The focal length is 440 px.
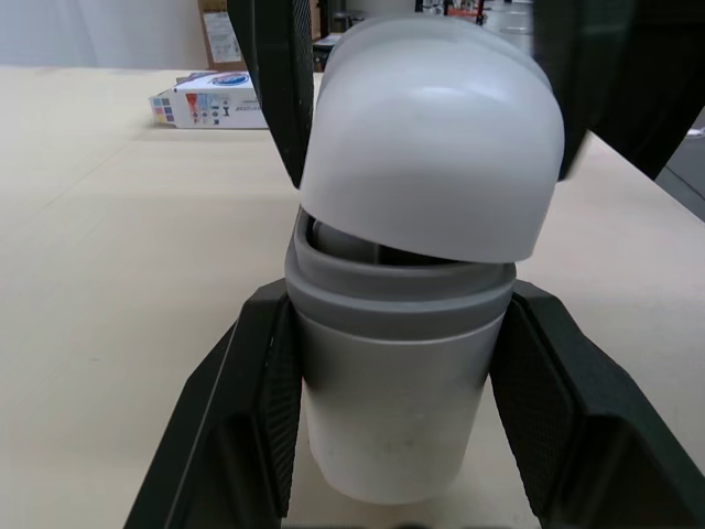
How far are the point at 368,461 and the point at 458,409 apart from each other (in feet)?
0.072

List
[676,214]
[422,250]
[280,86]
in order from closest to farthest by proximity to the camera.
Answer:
[422,250], [280,86], [676,214]

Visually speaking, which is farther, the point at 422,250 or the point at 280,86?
the point at 280,86

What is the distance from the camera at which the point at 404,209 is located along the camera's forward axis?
0.207 ft

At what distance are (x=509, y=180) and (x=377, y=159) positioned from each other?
0.019m

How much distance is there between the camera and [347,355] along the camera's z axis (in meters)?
0.074

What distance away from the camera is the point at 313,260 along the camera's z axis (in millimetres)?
71

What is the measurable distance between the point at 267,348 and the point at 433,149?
39mm

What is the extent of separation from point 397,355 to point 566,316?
1.19 inches

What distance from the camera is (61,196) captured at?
0.917 ft

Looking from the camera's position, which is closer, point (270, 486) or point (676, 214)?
point (270, 486)

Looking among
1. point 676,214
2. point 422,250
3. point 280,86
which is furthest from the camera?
point 676,214

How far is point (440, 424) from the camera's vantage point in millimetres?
84

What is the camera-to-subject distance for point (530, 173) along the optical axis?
6.3 cm

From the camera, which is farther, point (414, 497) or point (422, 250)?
point (414, 497)

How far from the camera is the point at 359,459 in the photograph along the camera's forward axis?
8.9 cm

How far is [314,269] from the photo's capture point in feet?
0.235

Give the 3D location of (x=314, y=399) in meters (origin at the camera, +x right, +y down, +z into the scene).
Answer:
(-0.008, 0.028, 0.089)

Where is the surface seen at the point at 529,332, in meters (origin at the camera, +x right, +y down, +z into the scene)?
(0.030, 0.012, 0.072)

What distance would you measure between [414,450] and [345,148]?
0.061 m

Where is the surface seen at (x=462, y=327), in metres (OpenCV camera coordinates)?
(0.018, 0.010, 0.069)

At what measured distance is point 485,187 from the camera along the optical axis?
6.2cm

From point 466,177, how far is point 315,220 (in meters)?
0.028
